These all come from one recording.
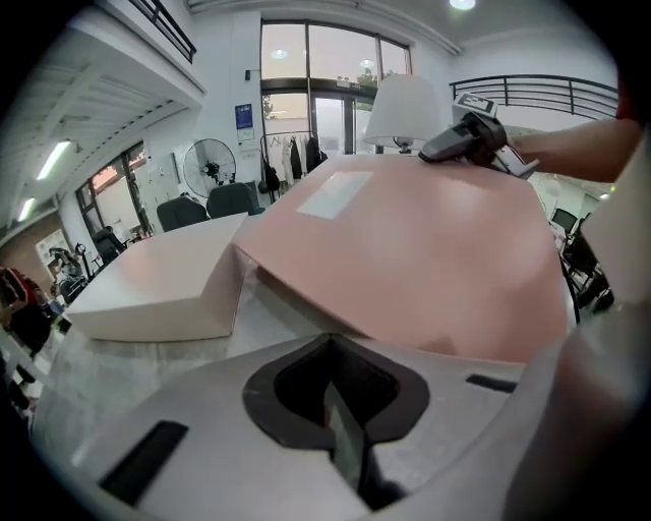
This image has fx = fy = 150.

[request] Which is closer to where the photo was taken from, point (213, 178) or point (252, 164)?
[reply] Looks like point (213, 178).
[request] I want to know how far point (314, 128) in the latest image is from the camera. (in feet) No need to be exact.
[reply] The camera is 8 ft from point (314, 128) in the latest image.
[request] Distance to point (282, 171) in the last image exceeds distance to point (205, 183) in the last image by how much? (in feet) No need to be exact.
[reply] 2 ft farther.
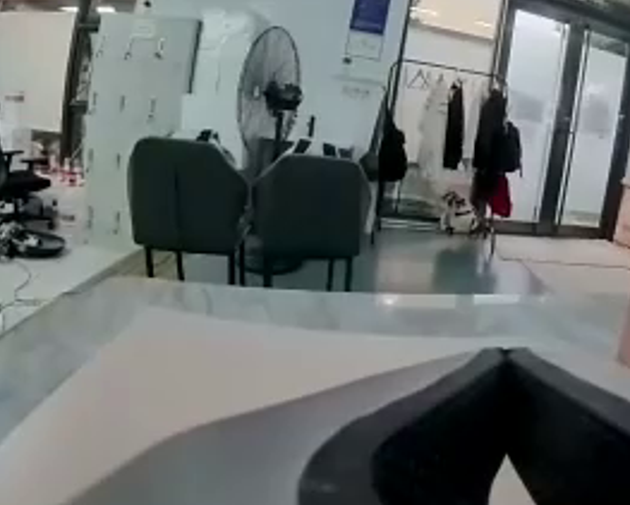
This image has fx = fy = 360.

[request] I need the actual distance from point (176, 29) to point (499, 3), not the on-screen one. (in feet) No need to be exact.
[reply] I get 9 ft.
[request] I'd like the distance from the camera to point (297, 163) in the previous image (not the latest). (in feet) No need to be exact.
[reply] It's 8 ft away.
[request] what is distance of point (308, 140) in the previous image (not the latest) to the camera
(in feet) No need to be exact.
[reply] I'd say 8 ft.
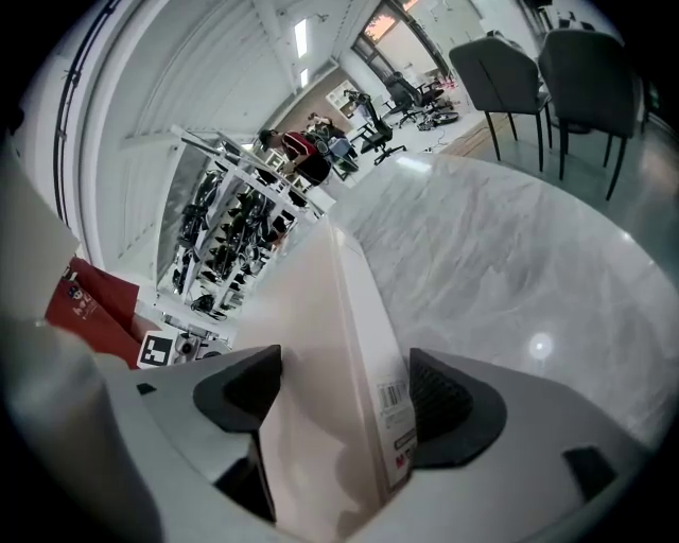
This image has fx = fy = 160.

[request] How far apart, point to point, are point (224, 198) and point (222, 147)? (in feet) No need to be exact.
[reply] I'd say 2 ft.
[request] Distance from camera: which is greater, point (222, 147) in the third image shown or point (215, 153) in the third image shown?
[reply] That would be point (222, 147) in the third image shown.
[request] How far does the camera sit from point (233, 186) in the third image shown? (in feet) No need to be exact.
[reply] Its depth is about 4 ft.
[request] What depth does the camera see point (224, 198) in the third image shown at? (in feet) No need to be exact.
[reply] It's 4 ft away.
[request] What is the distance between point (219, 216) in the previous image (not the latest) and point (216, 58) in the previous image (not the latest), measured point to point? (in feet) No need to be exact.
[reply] approx 6 ft
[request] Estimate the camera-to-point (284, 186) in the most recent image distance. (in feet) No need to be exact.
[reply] Approximately 5 ft.
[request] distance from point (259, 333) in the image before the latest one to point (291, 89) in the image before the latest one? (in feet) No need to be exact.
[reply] Roughly 7 ft in a straight line.
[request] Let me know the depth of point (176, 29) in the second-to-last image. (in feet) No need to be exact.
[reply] The depth is 9 ft.
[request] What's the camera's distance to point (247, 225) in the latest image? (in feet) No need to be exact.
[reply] Estimated at 4 ft.
